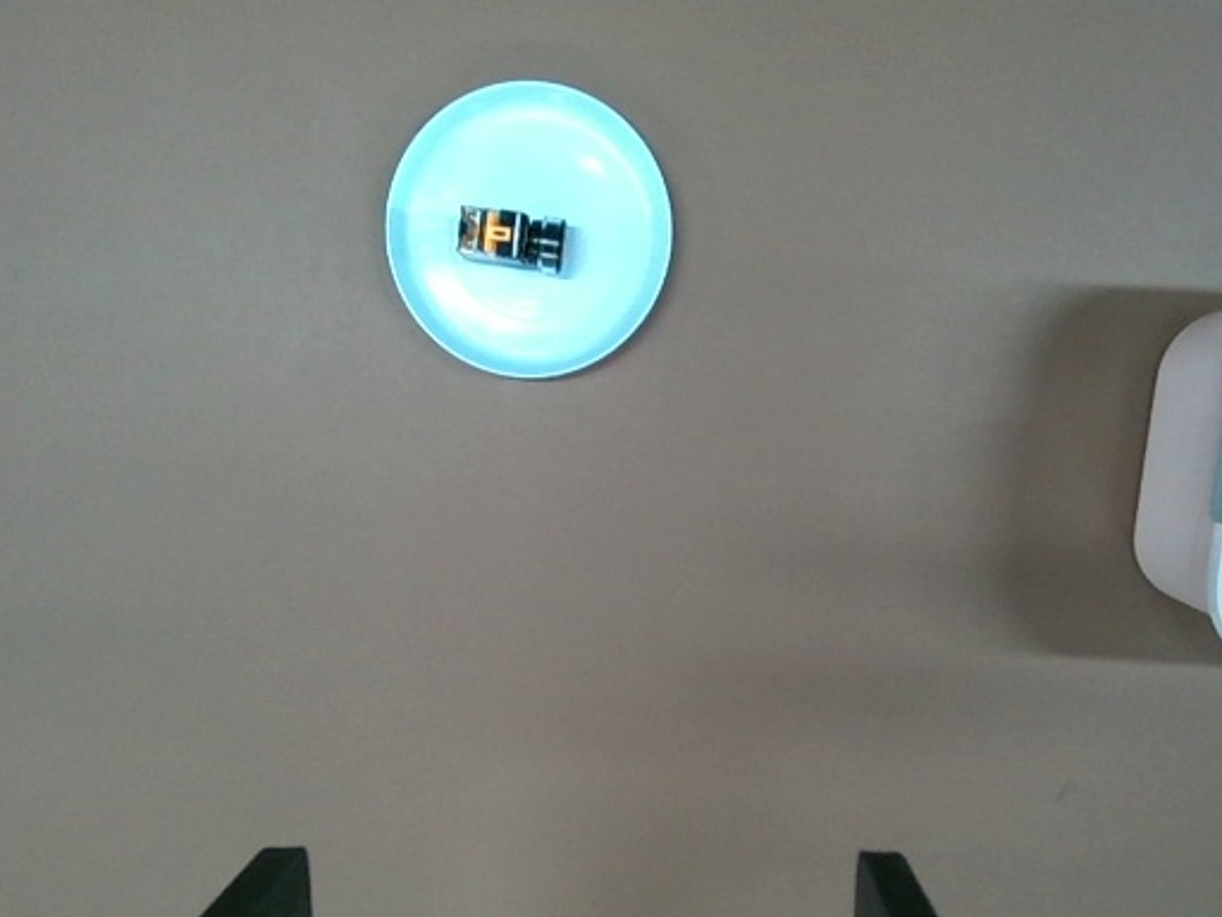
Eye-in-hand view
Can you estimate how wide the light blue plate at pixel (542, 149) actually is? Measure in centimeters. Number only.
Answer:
18.4
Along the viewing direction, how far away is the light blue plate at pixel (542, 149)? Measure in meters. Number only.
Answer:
0.598
